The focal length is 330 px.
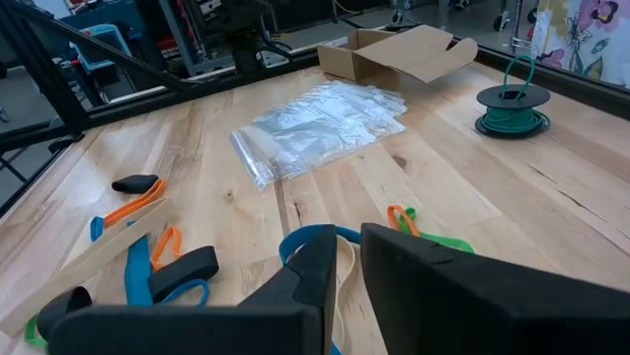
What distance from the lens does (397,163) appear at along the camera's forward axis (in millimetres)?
343

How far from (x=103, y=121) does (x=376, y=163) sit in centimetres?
59.1

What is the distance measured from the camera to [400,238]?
88mm

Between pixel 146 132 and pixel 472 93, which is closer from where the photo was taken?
pixel 472 93

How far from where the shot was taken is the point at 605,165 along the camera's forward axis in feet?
0.911

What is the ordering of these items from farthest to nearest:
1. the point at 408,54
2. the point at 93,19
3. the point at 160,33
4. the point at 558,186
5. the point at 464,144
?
the point at 160,33 → the point at 93,19 → the point at 408,54 → the point at 464,144 → the point at 558,186

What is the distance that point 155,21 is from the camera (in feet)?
7.912

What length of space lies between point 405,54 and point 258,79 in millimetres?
314

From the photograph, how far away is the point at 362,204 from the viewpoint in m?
0.303

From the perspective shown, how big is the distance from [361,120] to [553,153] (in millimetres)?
216

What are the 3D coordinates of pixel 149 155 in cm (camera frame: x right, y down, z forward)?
(-25.0, -3.3, 49.3)

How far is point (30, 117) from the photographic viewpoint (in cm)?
267.7

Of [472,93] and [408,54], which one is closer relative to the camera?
[472,93]

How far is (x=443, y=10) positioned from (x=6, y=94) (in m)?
4.038

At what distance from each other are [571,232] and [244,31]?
0.608 m

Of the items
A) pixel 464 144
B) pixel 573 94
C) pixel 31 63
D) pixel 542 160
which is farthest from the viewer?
pixel 31 63

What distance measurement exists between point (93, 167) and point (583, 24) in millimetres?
1534

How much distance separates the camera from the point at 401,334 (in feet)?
0.235

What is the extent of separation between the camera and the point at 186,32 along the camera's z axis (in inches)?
103.54

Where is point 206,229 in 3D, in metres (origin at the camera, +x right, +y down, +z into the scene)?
(-0.107, 0.051, 0.322)

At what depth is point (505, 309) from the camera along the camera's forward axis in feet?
0.128

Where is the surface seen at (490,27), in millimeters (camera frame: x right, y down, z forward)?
(1600, -1360, 2953)

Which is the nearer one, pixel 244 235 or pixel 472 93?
pixel 244 235
